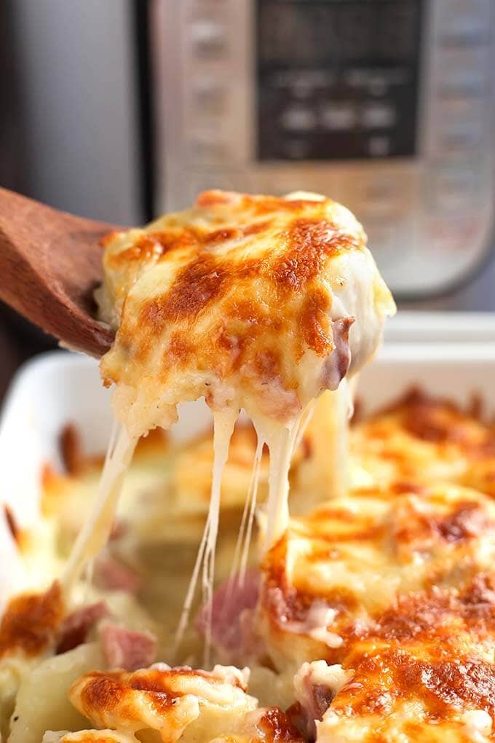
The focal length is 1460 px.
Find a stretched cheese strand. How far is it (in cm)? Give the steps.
Position in the image: (214, 513)
Endpoints: (204, 666), (227, 408)
Size in pixels = √((227 - 204)² + (666 - 408)²) = 259 px
Physical size ≈ 6.0 cm
Depth = focal length × physical size / size in pixels = 1460 × 6.0 / 259 = 33.8 cm
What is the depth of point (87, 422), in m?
0.469
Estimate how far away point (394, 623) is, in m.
0.347
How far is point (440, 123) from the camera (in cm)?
51.0
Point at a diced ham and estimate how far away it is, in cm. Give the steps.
Position in the image: (232, 614)
Endpoints: (220, 652), (248, 569)
Size in pixels = √((248 - 220)² + (652 - 569)²) = 88 px
Physical size ≈ 2.2 cm
Depth = focal length × physical size / size in pixels = 1460 × 2.2 / 88 = 36.5 cm
